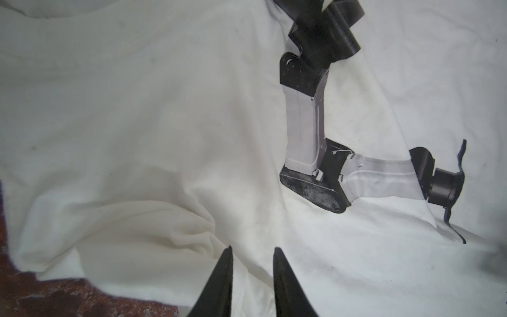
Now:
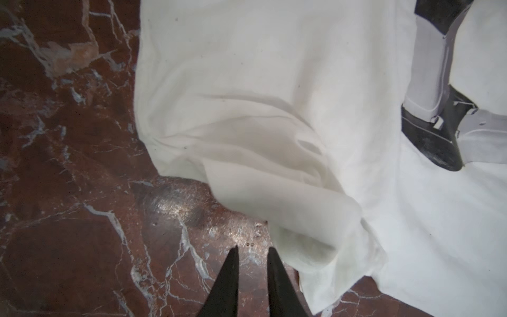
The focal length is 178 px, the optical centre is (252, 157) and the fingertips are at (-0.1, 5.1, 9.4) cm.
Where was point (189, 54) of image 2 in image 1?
[53, 173]
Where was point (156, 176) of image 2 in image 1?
[46, 286]
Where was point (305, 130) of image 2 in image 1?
[187, 216]
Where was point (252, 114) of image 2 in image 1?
[132, 213]
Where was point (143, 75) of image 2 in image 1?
[11, 211]
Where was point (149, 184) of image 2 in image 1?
[39, 296]
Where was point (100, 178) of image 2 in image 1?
out of view
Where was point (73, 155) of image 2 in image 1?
out of view
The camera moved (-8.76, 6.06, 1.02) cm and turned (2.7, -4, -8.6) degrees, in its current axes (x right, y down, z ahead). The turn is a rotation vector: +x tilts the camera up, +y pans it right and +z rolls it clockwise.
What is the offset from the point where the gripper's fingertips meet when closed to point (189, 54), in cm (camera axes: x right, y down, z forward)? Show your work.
Match in image 1: (53, 173)
Lens distortion: small
Corrected for the turn = (53, 173) rotated by (-2.7, 4, 8.6) degrees = (78, 153)
Shift in x = 78 − 189 = -111 px
Pixels from centre = 78 − 252 = -174 px
Depth = (focal length × move right − pixels from centre × move ahead) ÷ shift = (178 × (-8.76) − (-174) × 1.02) ÷ (-111) = (-1559.28 − (-177.48)) ÷ (-111) = -1381.8 ÷ (-111) = 12.4 cm
Right of the camera ≈ -4.4 cm
Down from the camera ≈ -6.8 cm
From the fingertips = (right, down, depth) − fingertips = (-4.4, -6.8, 12.4) − (-0.1, 5.1, 9.4) = (-4.3, -11.9, 3.0) cm
Is that point where the fingertips would close? no
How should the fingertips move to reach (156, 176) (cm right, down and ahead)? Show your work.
Match in image 1: (46, 286)
Lens distortion: small
Corrected for the turn = (46, 286) rotated by (-2.7, 4, 8.6) degrees = (51, 258)
Shift in x = 51 − 156 = -105 px
Pixels from centre = 51 − 252 = -201 px
Depth = (focal length × move right − pixels from centre × move ahead) ÷ shift = (178 × (-8.76) − (-201) × 1.02) ÷ (-105) = (-1559.28 − (-205.02)) ÷ (-105) = -1354.26 ÷ (-105) = 12.9 cm
Right of the camera = (x − centre x) × depth ÷ focal length = (156 − 252) × 12.9 ÷ 178 = -7.0 cm
Down from the camera = (y − centre y) × depth ÷ focal length = (176 − 157) × 12.9 ÷ 178 = 1.4 cm
From the fingertips = (right, down, depth) − fingertips = (-7.0, 1.4, 12.9) − (-0.1, 5.1, 9.4) = (-6.9, -3.7, 3.5) cm
Is that point where the fingertips would close? no
